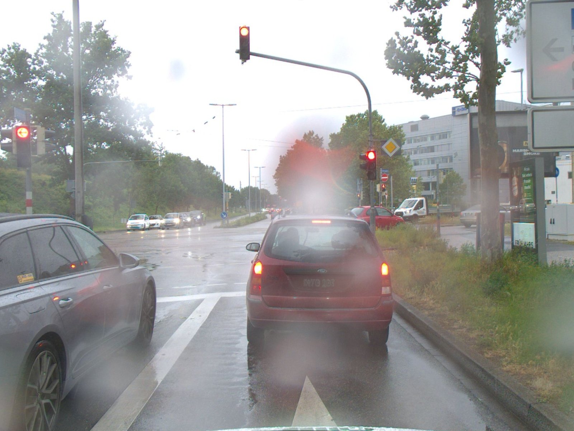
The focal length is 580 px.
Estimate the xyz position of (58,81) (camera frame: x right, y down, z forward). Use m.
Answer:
(-23.71, -13.23, 60.56)

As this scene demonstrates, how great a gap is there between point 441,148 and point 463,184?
511 mm

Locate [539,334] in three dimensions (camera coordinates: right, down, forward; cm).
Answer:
(268, 120, 611)

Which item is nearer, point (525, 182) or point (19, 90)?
point (525, 182)

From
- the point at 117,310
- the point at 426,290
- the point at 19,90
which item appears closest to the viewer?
the point at 117,310

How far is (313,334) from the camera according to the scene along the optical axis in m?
5.98

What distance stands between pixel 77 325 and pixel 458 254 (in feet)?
29.5

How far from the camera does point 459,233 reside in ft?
23.4

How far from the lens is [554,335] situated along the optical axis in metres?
6.00

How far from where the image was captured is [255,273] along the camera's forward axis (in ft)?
20.0

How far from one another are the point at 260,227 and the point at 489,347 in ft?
10.7

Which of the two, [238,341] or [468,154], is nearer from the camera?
[238,341]

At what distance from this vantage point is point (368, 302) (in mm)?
6067

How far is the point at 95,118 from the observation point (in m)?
66.8

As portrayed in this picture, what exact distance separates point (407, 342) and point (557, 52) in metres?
3.69

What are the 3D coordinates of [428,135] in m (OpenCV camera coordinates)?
(1.77, -0.95, 7.19)

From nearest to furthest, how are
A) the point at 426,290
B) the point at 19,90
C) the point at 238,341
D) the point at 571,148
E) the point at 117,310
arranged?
the point at 117,310 < the point at 238,341 < the point at 571,148 < the point at 426,290 < the point at 19,90

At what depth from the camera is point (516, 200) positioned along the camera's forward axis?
22.9 feet

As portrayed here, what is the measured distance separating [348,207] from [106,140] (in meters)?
59.3

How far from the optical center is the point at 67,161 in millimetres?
63745

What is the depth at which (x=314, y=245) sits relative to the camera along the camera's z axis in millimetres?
6062

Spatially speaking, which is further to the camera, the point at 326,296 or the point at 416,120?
the point at 416,120

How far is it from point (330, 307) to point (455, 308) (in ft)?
9.06
